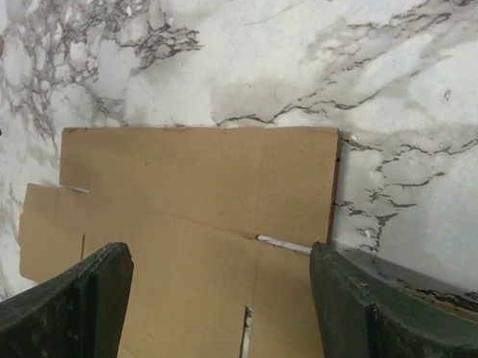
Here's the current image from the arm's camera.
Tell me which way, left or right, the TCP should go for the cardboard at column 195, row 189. left
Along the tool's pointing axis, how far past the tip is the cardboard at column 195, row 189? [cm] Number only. 6.2
